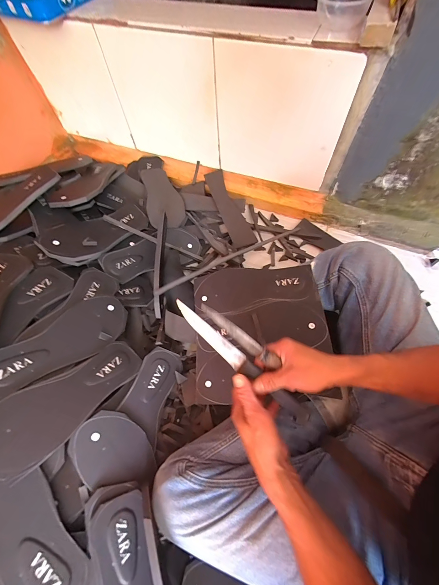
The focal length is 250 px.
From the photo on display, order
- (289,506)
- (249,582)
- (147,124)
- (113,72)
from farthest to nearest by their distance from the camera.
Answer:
1. (147,124)
2. (113,72)
3. (249,582)
4. (289,506)

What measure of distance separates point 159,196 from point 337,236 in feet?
1.723

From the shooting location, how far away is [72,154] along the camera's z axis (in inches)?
35.06

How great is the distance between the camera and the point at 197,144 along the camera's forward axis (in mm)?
762

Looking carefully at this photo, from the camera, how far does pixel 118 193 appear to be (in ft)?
2.300

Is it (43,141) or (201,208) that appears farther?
(43,141)

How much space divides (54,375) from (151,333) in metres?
0.196

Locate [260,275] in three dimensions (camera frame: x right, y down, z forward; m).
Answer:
(0.086, -0.035, 0.528)

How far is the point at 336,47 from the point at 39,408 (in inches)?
30.30

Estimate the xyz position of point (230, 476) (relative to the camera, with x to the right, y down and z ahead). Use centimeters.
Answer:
(1.5, 27.0, 36.5)

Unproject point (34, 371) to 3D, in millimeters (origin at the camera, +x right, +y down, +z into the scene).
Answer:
(-300, 127, 404)

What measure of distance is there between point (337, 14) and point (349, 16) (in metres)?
0.022

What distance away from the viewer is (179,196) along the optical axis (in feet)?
2.351

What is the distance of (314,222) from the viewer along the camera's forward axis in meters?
0.726

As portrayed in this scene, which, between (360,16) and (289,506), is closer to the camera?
(289,506)

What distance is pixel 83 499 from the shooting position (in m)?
0.372

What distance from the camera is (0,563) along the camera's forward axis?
29.5 centimetres

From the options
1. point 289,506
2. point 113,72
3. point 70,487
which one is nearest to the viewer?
point 289,506

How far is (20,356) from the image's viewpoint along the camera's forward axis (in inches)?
15.90

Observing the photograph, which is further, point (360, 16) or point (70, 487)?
point (360, 16)

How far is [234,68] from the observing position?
559mm

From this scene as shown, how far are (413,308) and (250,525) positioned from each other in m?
0.421

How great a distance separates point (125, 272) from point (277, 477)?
484mm
